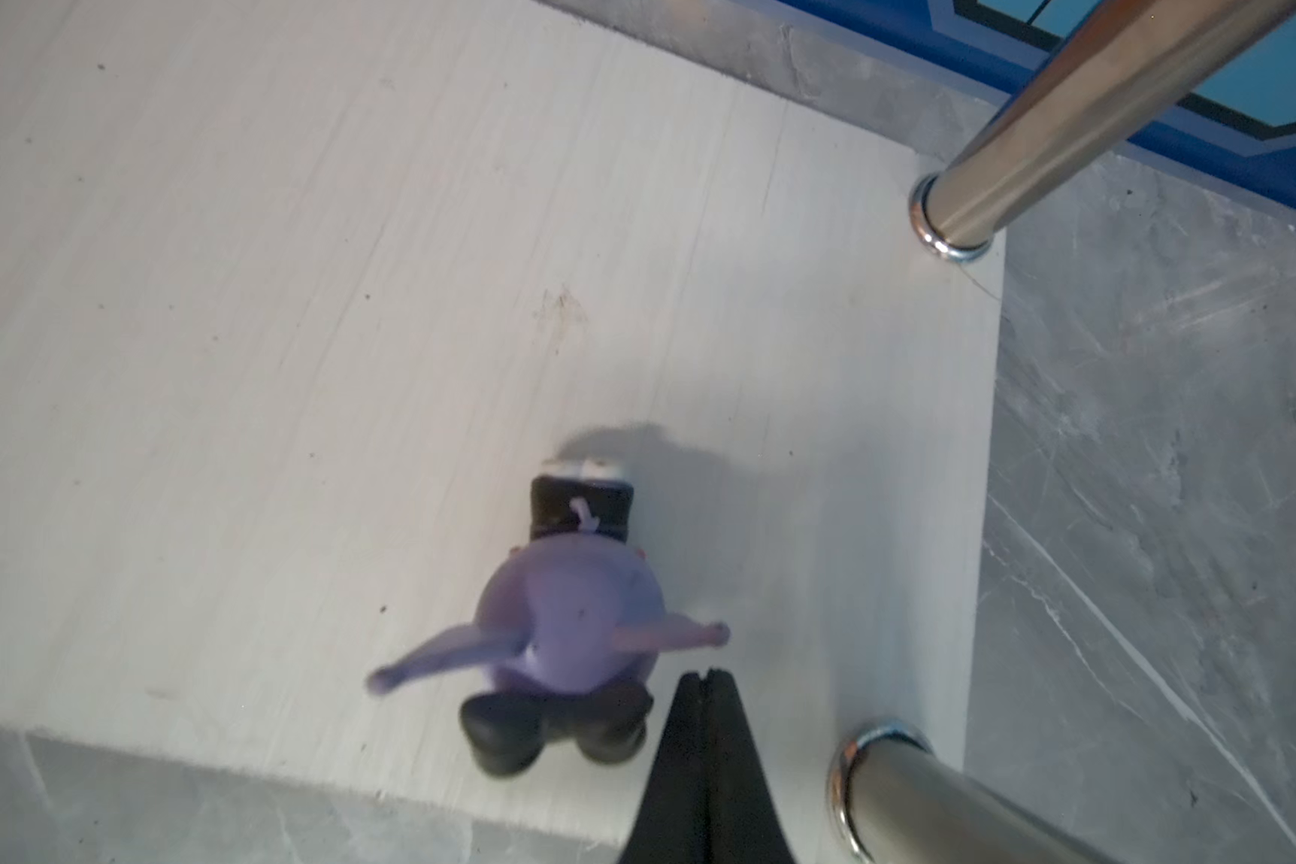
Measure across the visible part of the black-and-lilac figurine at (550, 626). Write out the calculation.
Actual size ≈ 3.6 cm
Opposite edges: (491, 577), (650, 709)
Size in pixels = √((650 - 491)² + (709 - 577)²) = 207 px
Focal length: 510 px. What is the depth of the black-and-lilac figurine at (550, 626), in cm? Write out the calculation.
Distance = focal length · actual size / size in pixels = 510 · 3.6 / 207 = 8.9 cm
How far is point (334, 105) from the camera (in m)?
0.14
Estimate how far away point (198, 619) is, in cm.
10.7
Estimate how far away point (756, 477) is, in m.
0.14
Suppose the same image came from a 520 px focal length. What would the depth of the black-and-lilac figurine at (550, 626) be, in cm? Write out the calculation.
Distance = focal length · actual size / size in pixels = 520 · 3.6 / 207 = 9.0 cm
